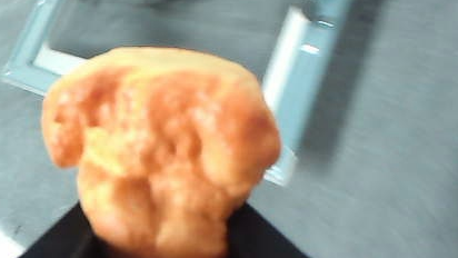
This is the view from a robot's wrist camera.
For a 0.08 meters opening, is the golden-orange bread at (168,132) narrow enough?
Yes

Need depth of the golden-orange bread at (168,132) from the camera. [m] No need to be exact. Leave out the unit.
0.09

